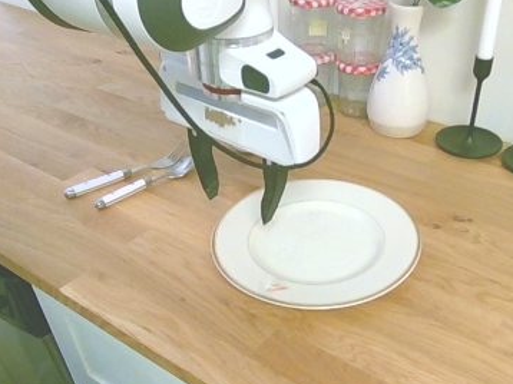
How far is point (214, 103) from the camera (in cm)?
59.0
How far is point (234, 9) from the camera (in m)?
0.459
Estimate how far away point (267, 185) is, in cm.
61.7
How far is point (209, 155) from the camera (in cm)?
65.7
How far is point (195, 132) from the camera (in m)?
0.641
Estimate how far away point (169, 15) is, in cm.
41.6
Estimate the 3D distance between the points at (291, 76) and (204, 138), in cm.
16.3
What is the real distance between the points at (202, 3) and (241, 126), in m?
0.165
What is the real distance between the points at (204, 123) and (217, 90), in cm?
6.4
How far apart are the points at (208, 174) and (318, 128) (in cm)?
16.9
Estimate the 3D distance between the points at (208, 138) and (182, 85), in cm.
6.6
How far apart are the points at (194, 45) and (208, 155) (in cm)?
21.3
